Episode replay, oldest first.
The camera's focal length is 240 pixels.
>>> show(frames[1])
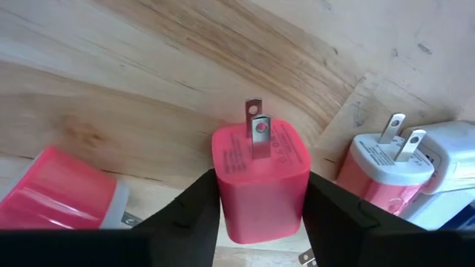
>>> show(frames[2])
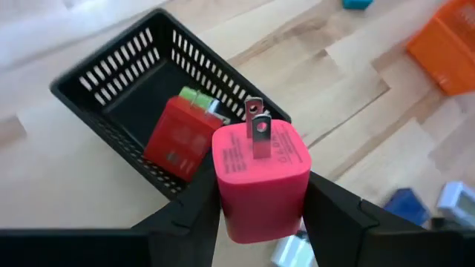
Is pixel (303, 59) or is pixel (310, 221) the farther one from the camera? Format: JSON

{"answer": "pixel (303, 59)"}

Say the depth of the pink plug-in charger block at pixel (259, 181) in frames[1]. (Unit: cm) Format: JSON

{"answer_cm": 7.6}

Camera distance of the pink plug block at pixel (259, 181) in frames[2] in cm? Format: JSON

{"answer_cm": 7.4}

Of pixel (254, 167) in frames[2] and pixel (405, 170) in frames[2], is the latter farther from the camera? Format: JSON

{"answer": true}

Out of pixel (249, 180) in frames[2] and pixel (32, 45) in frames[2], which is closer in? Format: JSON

{"answer": "pixel (249, 180) in frames[2]"}

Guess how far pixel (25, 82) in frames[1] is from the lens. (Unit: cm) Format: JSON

{"answer_cm": 7.7}

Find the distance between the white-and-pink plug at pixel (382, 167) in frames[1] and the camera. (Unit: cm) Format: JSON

{"answer_cm": 10.0}

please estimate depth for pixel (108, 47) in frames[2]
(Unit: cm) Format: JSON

{"answer_cm": 19.1}

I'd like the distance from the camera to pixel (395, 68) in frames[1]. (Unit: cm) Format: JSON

{"answer_cm": 10.1}

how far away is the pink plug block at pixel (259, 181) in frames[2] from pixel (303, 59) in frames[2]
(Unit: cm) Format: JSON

{"answer_cm": 24.9}

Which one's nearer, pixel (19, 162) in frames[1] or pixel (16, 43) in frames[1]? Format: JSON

{"answer": "pixel (16, 43) in frames[1]"}

